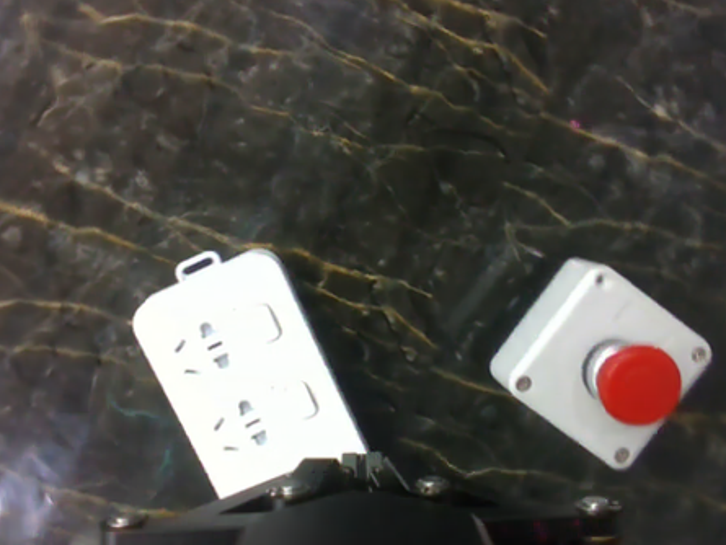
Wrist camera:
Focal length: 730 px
distance from camera to the surface at [79, 443] in centimeters? Answer: 37.5 centimetres
Taking 62 centimetres as the threshold, is the surface at [491, 149] beyond it from the camera? Answer: no
Less than 30 centimetres from the camera: is that where the surface at [369, 75] is? Answer: no
is the surface at [274, 204] further away than 70 centimetres from cam Answer: no
Calculate the distance from the surface at [79, 443] to the surface at [274, 204]. [centimeters] Answer: 15.5 centimetres
Please report the distance between the lens and the surface at [452, 296]. [centimeters] Answer: 38.8 centimetres
